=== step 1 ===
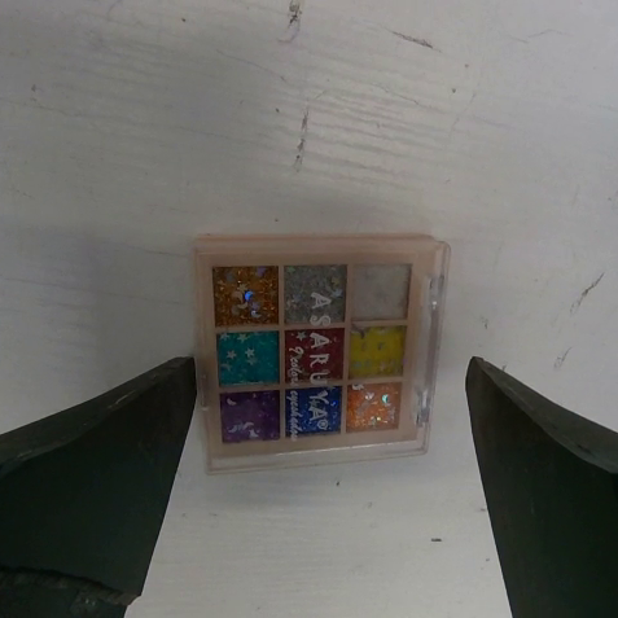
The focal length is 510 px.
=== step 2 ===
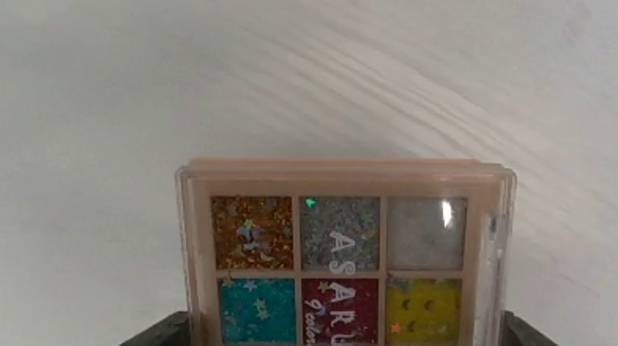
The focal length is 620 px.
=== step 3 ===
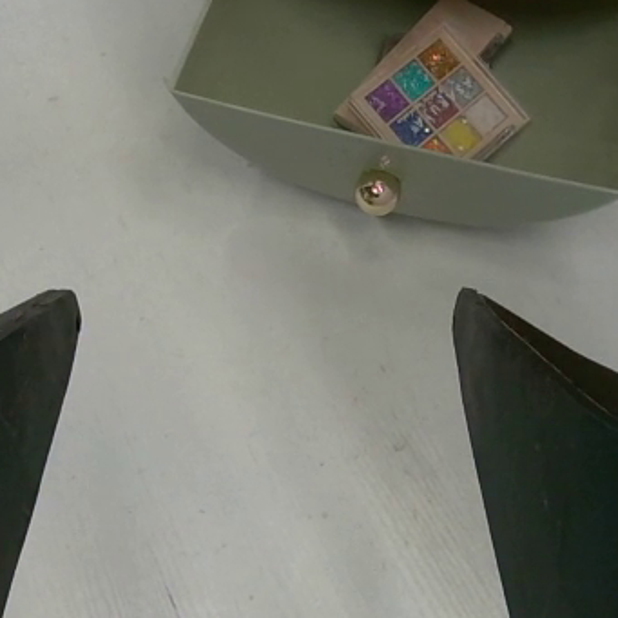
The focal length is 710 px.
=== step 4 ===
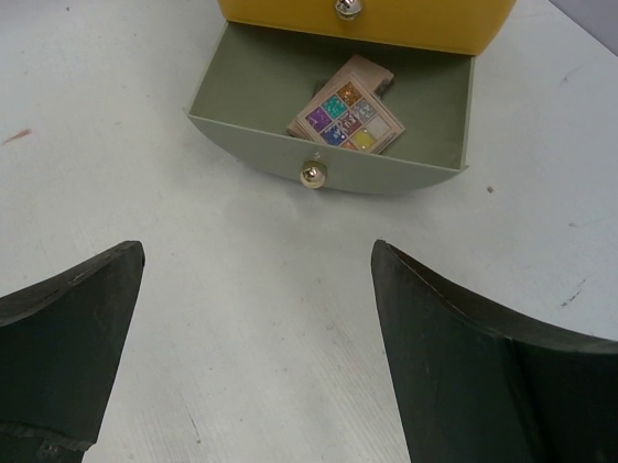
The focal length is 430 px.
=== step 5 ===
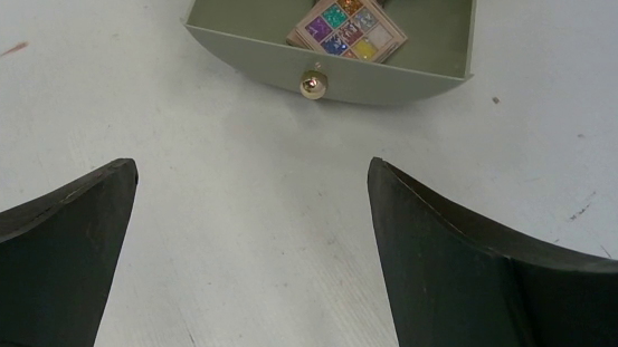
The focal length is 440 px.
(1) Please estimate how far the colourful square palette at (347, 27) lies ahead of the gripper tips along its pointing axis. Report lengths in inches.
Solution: 8.6 inches
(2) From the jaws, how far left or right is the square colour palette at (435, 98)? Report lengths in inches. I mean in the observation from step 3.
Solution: 3.1 inches to the right
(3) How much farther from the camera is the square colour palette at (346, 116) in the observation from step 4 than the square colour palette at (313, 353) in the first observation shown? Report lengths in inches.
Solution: 9.0 inches
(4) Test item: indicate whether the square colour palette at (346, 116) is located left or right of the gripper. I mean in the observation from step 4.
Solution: Right
